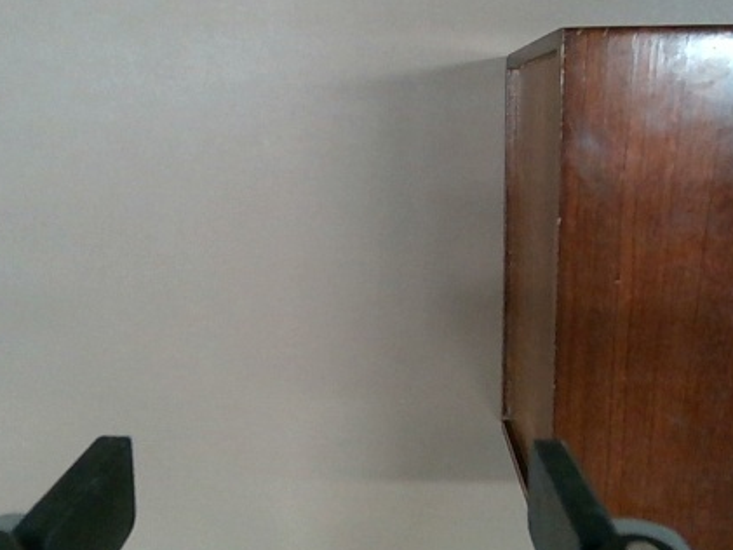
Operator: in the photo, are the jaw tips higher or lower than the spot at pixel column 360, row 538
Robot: higher
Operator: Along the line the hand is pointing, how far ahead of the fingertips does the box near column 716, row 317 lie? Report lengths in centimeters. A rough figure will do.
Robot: 25
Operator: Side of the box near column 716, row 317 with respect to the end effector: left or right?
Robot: right
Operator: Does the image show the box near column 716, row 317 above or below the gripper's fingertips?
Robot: above
